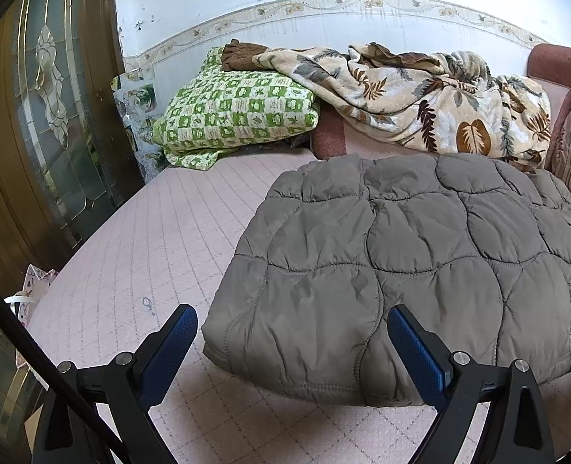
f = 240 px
Prompt: The spot at (328, 144): more than 44 cm from the lens or not?
Response: yes

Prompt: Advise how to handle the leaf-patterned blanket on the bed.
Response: Grip a loose fold of the fabric and lift it slowly so it doesn't snag or drag other bedding.

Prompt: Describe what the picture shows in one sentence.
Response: A grey quilted item lies spread on a pale pink bed, with a green checked bundle and a leaf-patterned blanket near the headboard and black gripper parts in the foreground.

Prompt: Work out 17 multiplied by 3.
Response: 17 multiplied by 3 is 51.

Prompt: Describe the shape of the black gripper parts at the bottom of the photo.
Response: They are long and narrow with rounded ends.

Prompt: distance camera the spot at (238, 89)
Response: 56.9 cm

Prompt: In this picture, how far from the camera is the spot at (340, 187)?
Response: 26.3 cm

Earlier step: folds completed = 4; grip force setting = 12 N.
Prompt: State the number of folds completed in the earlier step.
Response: 4 folds were completed.

Prompt: The pink quilted mattress at (136, 227) or the point at (413, 258): which one is nearer the camera?
Response: the point at (413, 258)

